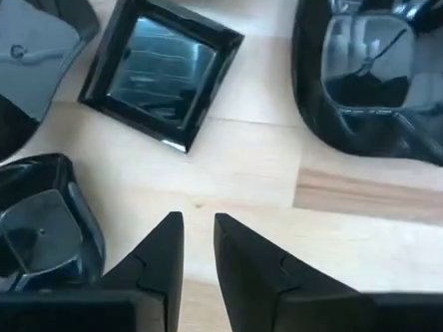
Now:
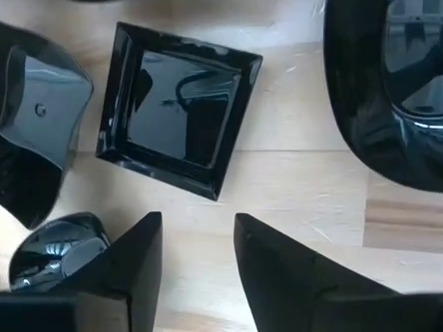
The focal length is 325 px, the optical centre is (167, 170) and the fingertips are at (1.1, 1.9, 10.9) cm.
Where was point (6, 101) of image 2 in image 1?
out of view
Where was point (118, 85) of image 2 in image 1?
[111, 42]
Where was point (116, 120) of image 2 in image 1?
[101, 73]
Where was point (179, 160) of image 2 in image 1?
[154, 117]
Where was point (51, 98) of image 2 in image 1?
[32, 41]
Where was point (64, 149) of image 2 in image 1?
[41, 92]
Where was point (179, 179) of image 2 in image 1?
[153, 135]
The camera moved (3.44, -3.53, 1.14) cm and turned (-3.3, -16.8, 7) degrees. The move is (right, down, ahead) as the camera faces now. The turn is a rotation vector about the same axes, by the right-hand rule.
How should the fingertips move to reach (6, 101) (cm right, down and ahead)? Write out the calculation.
Same point in image 1: out of view, so can't triangulate
Depth: about 17.6 cm
Right of the camera = (x - centre x) * depth / focal length = (6 - 167) * 17.6 / 325 = -8.7 cm
Down from the camera = (y - centre y) * depth / focal length = (101 - 170) * 17.6 / 325 = -3.7 cm
Offset = (right, down, depth) - fingertips = (-8.7, -3.7, 17.6) - (1.1, 1.9, 10.9) = (-9.8, -5.6, 6.7) cm
Is that point where the fingertips would close? no
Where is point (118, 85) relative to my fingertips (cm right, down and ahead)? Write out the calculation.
Same point in image 1: (111, 42)
Lens distortion: small
With the camera's turn undone = (111, 42) rotated by (3.3, 16.8, -7) degrees = (190, 24)
Parallax in x = 190 - 118 = 72 px
Pixels from centre = 190 - 167 = 23 px
Depth = (focal length * move right - pixels from centre * move ahead) / parallax = (325 * 3.44 - 23 * 1.14) / 72 = (1118 - 26.22) / 72 = 1091.78 / 72 = 15.2 cm
Right of the camera = (x - centre x) * depth / focal length = (118 - 167) * 15.2 / 325 = -2.3 cm
Down from the camera = (y - centre y) * depth / focal length = (85 - 170) * 15.2 / 325 = -4.0 cm
Offset = (right, down, depth) - fingertips = (-2.3, -4.0, 15.2) - (1.1, 1.9, 10.9) = (-3.4, -5.9, 4.3) cm
Is that point where the fingertips would close? no
